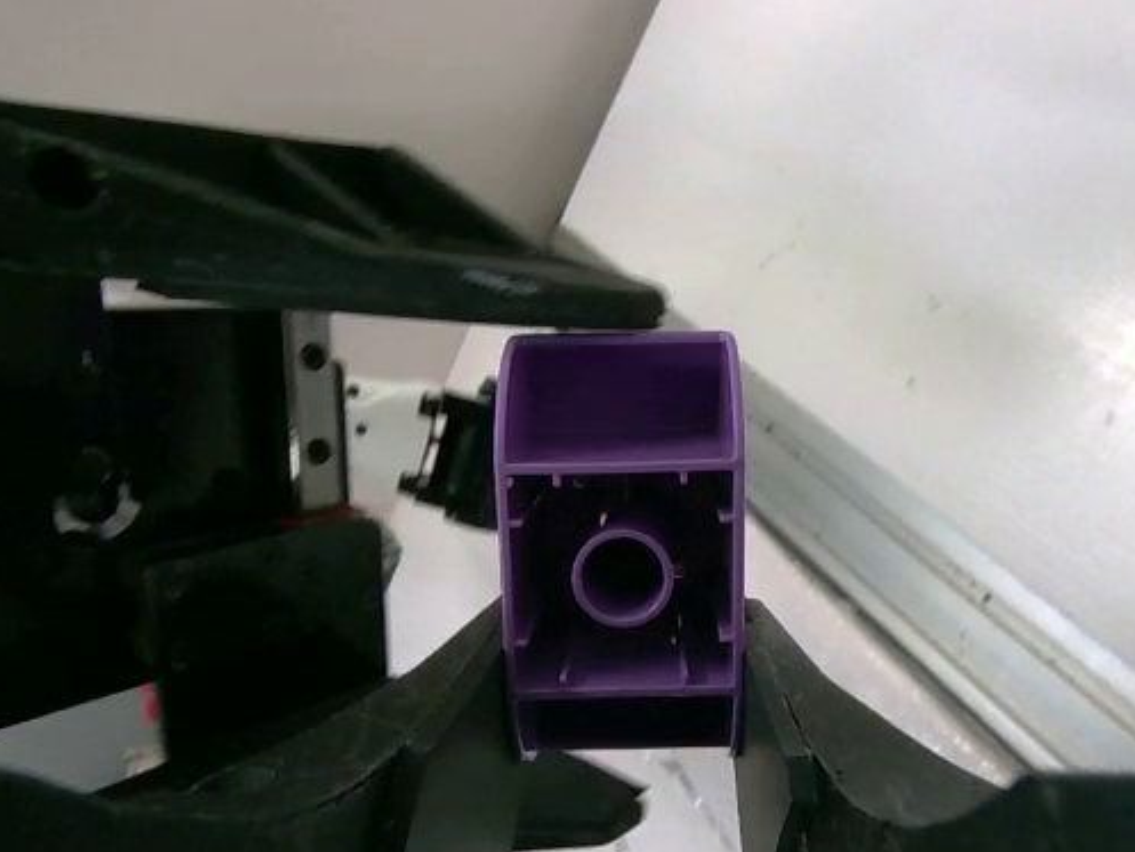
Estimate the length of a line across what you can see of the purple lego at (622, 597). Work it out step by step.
Physical size ~ 5.7 cm
Opposite edges: (618, 337), (625, 746)
Size in the image = sqrt((625 - 618)**2 + (746 - 337)**2) = 409 px
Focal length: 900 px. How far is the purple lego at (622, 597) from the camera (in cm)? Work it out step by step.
Depth = focal length * physical size / size in the image = 900 * 5.7 / 409 = 12.5 cm
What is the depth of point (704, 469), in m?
0.114
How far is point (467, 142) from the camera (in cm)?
73.9
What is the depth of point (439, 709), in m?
0.094
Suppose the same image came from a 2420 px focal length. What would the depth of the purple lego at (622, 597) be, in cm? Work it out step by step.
Depth = focal length * physical size / size in the image = 2420 * 5.7 / 409 = 33.7 cm
